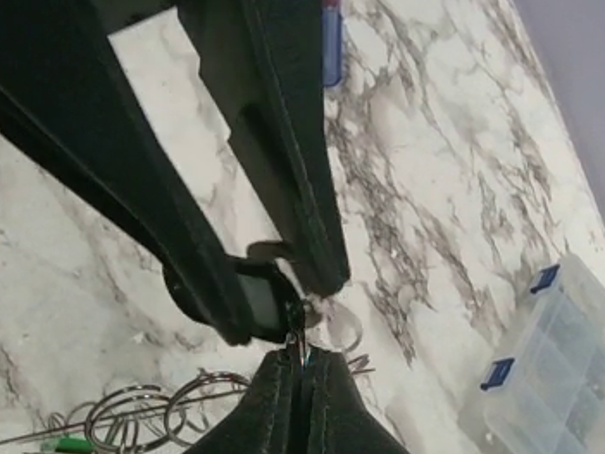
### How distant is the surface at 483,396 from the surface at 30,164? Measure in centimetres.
35.4 cm

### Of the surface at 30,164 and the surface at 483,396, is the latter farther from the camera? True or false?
true

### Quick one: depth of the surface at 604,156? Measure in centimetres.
72.1 cm

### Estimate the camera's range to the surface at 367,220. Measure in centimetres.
54.0 cm

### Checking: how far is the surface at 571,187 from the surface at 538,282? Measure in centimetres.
17.4 cm

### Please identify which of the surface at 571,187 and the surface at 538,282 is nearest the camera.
the surface at 538,282

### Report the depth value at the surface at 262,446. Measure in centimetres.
8.8 cm

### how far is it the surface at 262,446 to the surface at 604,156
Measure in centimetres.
72.3 cm

